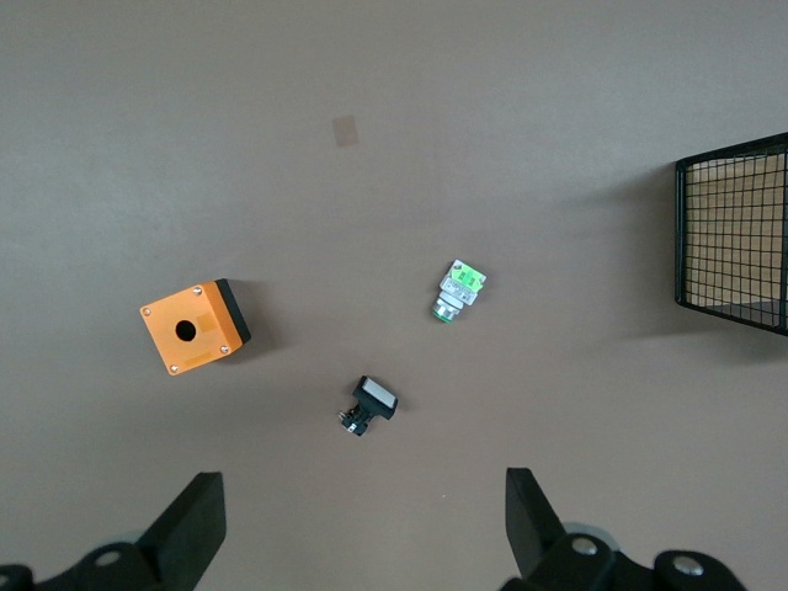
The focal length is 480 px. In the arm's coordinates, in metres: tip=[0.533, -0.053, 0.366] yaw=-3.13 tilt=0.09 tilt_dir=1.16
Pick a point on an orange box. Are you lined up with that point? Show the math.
Orange box: at (195, 325)
Going straight down, the gripper lands at: (400, 300)
Offset right in the picture ≈ -0.205 m
Offset up in the picture ≈ -0.011 m
Picture right, in the arm's axes = (cos(yaw), sin(yaw)) = (cos(-3.13), sin(-3.13)) = (-1.000, -0.012)
Picture up, in the arm's axes = (-sin(yaw), cos(yaw)) = (0.012, -1.000)
Move = offset right × picture right + offset up × picture up = -0.205 × (-1.000, -0.012) + (-0.011) × (0.012, -1.000) = (0.205, 0.013) m
Goal = tip + move = (0.533, -0.053) + (0.205, 0.013) = (0.738, -0.040) m
Distance to move = √(0.205² + 0.013²) = 0.205 m
Lined up (within 0.02 m)? 0.205 ≥ 0.02, so no
